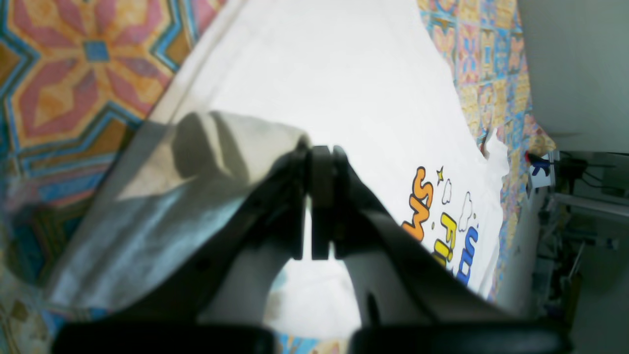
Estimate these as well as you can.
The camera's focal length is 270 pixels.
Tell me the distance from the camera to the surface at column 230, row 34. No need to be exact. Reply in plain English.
Around 6 inches.

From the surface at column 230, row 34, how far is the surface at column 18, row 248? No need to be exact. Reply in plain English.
About 5 inches.

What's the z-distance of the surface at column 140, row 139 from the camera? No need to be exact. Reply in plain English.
5 inches or so.

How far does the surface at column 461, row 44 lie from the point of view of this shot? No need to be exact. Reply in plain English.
Somewhere near 14 inches.

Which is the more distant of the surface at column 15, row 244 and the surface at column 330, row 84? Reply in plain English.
The surface at column 330, row 84 is further away.

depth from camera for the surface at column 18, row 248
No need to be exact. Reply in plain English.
4 inches or so.

